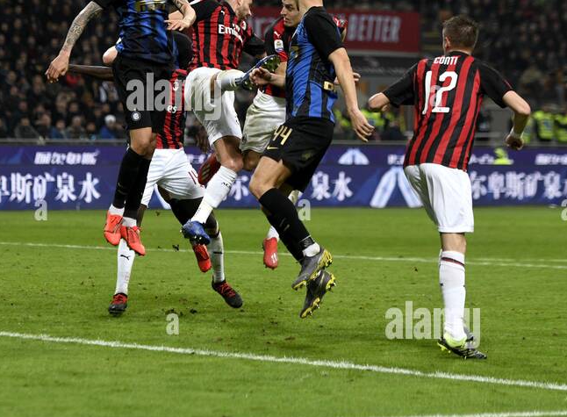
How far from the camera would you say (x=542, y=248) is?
21617 millimetres

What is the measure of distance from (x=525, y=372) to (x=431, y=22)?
122 ft

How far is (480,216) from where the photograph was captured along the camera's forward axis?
30.1m

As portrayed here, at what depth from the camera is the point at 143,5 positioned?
11.4m

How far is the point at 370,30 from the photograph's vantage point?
141ft

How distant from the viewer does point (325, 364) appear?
31.0 ft

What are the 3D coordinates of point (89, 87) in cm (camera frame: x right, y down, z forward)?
(-472, -294, 3435)

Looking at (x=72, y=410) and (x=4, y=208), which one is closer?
(x=72, y=410)

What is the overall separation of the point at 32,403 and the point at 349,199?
2511 centimetres

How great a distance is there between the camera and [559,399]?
842 cm

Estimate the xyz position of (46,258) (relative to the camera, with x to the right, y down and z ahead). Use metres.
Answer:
(-2.94, 0.63, 17.57)

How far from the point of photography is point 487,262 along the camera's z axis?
737 inches

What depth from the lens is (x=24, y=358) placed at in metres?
9.31

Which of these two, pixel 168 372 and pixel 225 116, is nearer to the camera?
pixel 168 372

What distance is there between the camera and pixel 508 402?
8280mm

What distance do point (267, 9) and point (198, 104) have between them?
2821 cm

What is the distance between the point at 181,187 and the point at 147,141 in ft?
3.03

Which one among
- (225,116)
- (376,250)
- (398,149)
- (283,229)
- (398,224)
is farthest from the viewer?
(398,149)

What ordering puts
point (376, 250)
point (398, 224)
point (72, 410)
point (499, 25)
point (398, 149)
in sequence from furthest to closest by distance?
point (499, 25) > point (398, 149) > point (398, 224) > point (376, 250) > point (72, 410)

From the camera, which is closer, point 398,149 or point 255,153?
point 255,153

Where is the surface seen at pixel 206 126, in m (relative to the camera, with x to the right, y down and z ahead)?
(-0.71, -0.75, 13.12)

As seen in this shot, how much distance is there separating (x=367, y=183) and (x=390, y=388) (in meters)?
24.4

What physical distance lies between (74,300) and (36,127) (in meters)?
19.5
